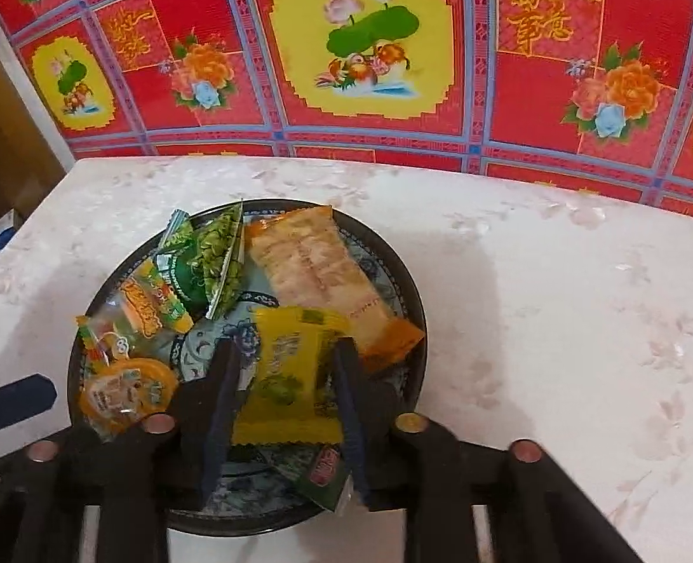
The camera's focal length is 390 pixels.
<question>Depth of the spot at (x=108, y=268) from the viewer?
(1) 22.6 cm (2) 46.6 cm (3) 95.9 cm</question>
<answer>1</answer>
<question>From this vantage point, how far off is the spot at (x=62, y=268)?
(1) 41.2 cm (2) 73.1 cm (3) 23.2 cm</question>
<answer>3</answer>
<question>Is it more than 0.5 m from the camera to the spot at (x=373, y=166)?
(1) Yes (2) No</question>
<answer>2</answer>
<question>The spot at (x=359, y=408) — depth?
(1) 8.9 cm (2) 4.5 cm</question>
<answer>1</answer>
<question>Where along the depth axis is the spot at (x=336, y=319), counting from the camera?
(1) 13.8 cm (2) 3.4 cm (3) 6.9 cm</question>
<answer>1</answer>
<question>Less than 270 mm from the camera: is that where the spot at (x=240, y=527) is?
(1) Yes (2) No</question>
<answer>1</answer>
